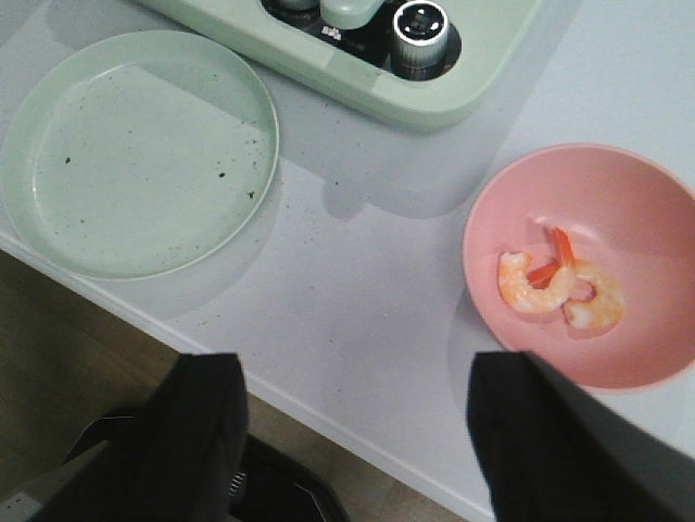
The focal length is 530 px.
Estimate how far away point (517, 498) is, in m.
0.08
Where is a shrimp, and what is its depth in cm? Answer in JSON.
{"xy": [599, 312], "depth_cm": 30.8}
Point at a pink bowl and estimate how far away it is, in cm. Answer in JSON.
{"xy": [626, 212], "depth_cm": 31.1}
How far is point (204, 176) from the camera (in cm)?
35.9
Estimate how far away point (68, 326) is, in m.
1.24
